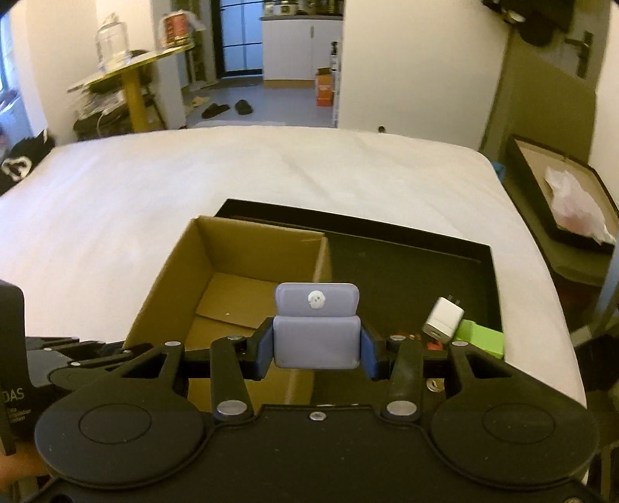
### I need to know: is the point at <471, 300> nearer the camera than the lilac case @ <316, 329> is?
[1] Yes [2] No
[2]

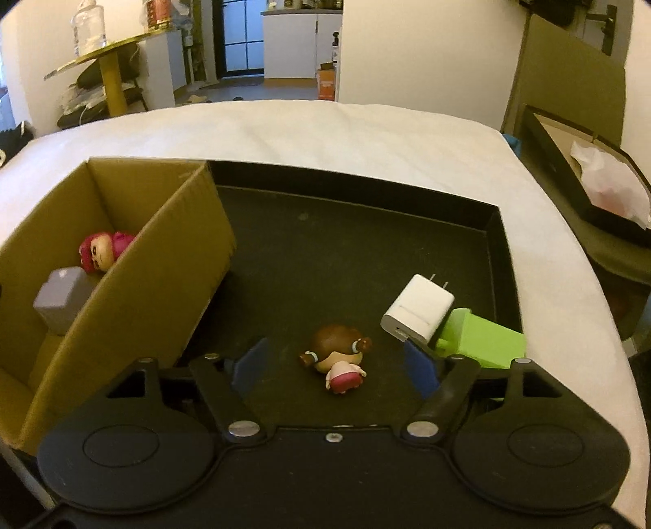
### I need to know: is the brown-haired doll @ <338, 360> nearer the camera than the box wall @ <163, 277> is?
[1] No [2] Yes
[1]

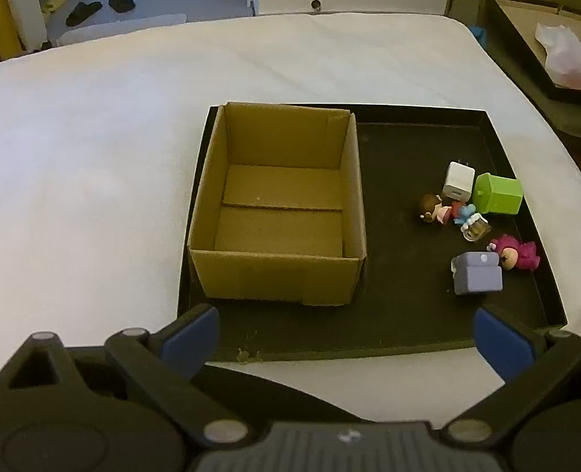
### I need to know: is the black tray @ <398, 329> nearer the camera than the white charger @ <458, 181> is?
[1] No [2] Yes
[2]

